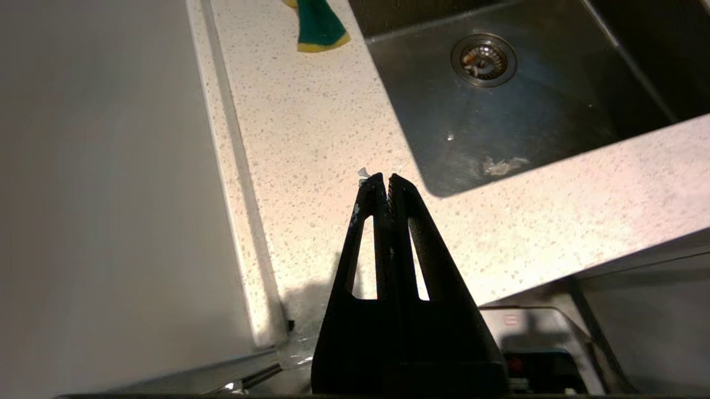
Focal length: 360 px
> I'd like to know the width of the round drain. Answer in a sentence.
Width-wise, the round drain comes in at 11.5cm.
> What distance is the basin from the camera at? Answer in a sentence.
The camera sees the basin at a depth of 62.6cm.
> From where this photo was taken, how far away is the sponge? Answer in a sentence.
The sponge is at a depth of 37.9cm.
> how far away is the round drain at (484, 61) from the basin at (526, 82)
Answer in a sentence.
Between the basin at (526, 82) and the round drain at (484, 61), the distance is 8.1cm.
